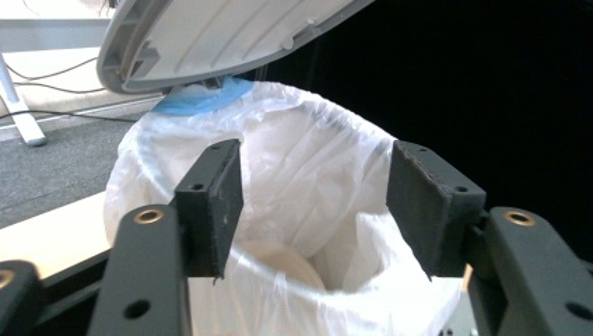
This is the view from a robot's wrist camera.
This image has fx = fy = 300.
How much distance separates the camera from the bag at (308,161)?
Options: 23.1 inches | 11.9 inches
11.9 inches
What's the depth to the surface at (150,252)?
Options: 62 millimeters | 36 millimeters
62 millimeters
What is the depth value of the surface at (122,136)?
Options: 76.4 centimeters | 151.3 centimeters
151.3 centimeters
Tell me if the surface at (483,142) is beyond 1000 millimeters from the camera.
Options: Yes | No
No
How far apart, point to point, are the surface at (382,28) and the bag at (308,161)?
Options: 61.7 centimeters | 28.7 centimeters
61.7 centimeters
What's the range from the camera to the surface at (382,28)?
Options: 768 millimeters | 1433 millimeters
768 millimeters
